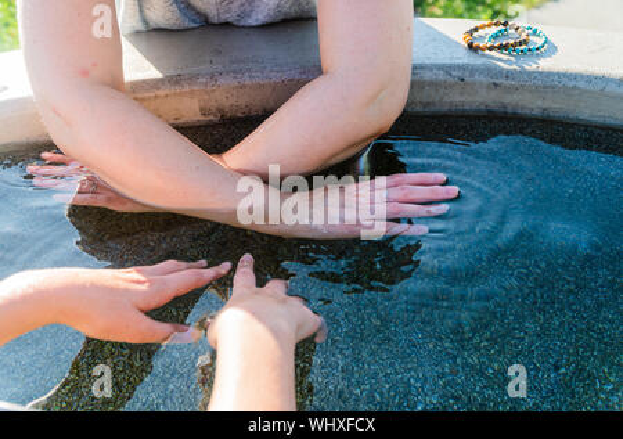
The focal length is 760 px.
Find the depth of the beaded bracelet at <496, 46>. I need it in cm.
approximately 82.9 cm

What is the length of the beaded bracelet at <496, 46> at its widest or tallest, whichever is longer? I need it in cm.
approximately 7.3 cm

